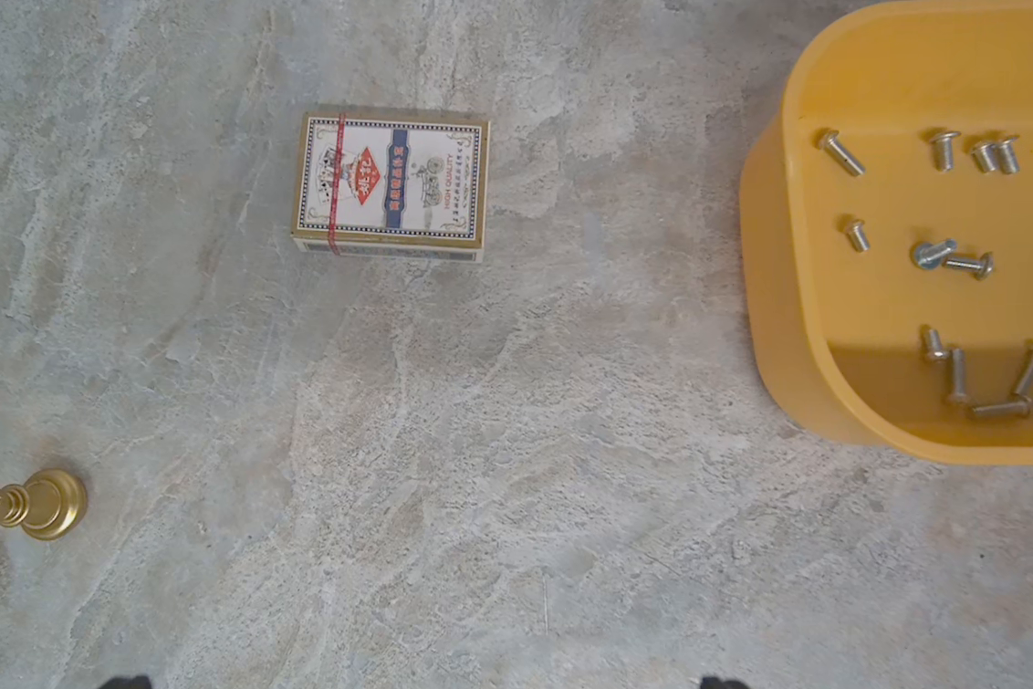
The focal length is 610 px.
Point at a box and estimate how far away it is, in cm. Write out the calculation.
Pixel: (392, 176)
Endpoints: (299, 180), (484, 190)
Apparent size = sqrt((484 - 299)^2 + (190 - 180)^2) = 185 px
Physical size: about 8.4 cm
Depth = focal length * physical size / apparent size = 610 * 8.4 / 185 = 27.7 cm
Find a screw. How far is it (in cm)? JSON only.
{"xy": [830, 146], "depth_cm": 28.1}
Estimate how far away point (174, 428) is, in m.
0.28
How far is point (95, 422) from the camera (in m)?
0.28
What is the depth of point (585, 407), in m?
0.27
